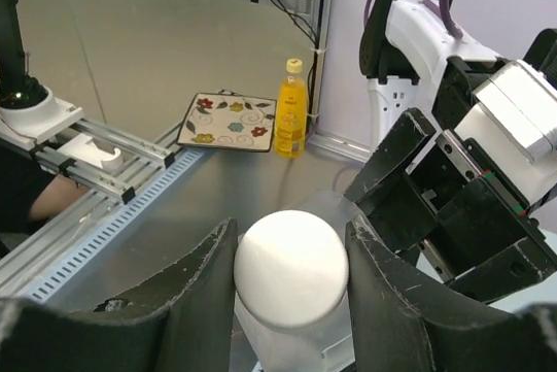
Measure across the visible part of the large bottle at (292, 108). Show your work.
Real size ≈ 6.2 cm
Endpoints: (277, 107), (307, 110)
Size in pixels = √((307 - 277)² + (110 - 107)²) = 30 px
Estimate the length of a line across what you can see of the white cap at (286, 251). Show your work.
Real size ≈ 4.0 cm
Endpoints: (276, 212), (305, 325)
Size in pixels = √((305 - 276)² + (325 - 212)²) = 117 px
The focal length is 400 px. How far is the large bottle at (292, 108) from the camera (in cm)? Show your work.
Distance = focal length × real size / size in pixels = 400 × 6.2 / 30 = 82.7 cm
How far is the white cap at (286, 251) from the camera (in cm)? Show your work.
Distance = focal length × real size / size in pixels = 400 × 4.0 / 117 = 13.7 cm
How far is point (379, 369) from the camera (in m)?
0.083
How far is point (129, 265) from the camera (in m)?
0.683
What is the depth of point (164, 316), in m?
0.062
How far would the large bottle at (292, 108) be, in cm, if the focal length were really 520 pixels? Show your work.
Distance = focal length × real size / size in pixels = 520 × 6.2 / 30 = 107.5 cm
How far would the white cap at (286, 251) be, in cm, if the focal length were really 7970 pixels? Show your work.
Distance = focal length × real size / size in pixels = 7970 × 4.0 / 117 = 272.5 cm
